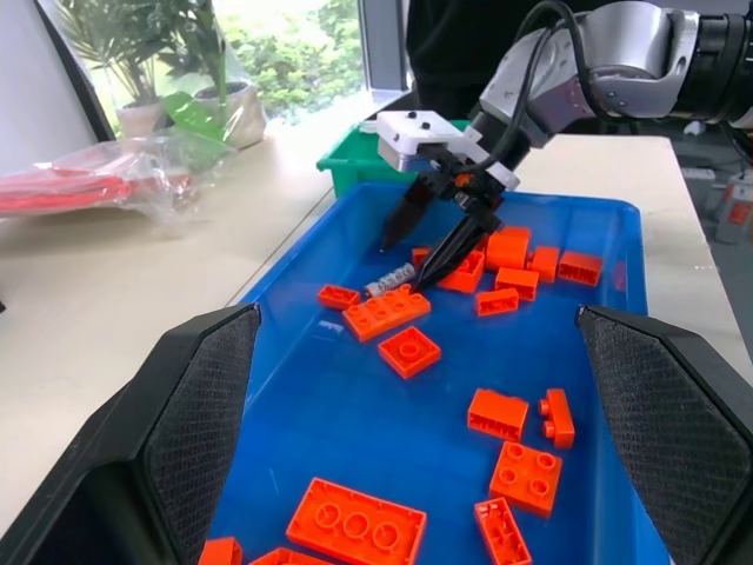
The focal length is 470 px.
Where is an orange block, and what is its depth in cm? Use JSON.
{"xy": [526, 473], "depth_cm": 22.4}
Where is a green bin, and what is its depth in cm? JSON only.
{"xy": [354, 161], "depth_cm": 42.8}
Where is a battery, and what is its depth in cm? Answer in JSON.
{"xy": [401, 276], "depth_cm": 37.1}
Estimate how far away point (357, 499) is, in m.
0.222
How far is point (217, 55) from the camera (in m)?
0.634
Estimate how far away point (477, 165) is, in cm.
30.1
